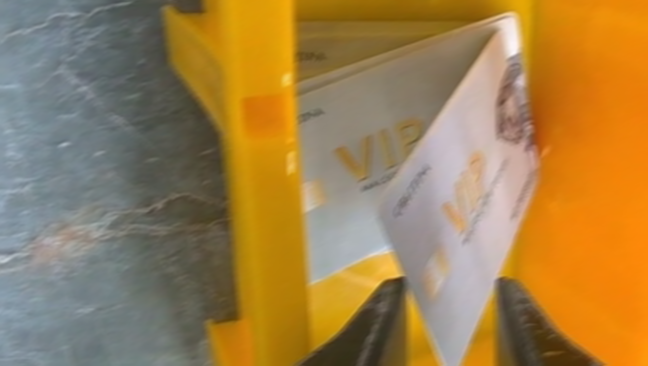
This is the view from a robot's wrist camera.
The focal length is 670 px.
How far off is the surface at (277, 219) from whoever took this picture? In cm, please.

11.7 centimetres

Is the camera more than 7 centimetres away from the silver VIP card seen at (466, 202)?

Yes

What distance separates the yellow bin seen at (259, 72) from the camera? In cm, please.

10.6 centimetres

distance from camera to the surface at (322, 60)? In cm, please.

18.0 centimetres

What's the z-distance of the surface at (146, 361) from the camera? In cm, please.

20.6 centimetres

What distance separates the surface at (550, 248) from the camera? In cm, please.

21.1 centimetres

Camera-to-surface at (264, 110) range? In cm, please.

10.8 centimetres

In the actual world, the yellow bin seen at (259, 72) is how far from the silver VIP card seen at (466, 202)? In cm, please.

7.4 centimetres

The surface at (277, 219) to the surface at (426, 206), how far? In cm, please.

4.1 centimetres

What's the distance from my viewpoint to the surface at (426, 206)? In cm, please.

14.5 centimetres

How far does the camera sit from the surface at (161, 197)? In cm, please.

19.0 centimetres

